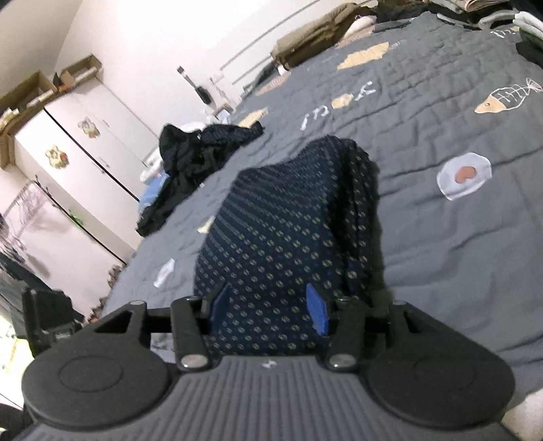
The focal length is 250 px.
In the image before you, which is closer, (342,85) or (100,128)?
(342,85)

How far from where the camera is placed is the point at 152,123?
2346mm

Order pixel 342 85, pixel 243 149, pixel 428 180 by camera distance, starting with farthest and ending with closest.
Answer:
1. pixel 243 149
2. pixel 342 85
3. pixel 428 180

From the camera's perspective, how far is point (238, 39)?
1496 millimetres

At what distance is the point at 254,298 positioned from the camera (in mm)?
227

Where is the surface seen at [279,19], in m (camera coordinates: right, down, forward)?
(0.074, -1.439, 1.305)

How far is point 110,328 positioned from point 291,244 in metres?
0.170

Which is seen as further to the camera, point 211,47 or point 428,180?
point 211,47

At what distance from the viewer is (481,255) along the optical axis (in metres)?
0.147

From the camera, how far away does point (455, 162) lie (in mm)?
213

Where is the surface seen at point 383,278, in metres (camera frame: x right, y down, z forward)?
(0.101, 0.045, 0.204)

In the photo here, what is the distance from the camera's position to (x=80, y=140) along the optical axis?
1.712 metres

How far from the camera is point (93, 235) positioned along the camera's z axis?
1975 mm

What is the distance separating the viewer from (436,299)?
0.159 meters

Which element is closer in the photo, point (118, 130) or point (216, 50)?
point (216, 50)

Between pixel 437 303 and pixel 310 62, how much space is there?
4.420ft

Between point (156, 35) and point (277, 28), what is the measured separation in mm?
1097

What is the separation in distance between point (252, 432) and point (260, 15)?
2.002 metres

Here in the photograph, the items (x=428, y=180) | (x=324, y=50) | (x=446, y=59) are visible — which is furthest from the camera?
(x=324, y=50)

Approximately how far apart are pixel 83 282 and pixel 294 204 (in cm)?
247.8

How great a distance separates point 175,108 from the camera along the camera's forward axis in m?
2.163

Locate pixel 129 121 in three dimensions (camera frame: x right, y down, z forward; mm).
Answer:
(-1474, -1117, 2200)

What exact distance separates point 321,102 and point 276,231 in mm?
496
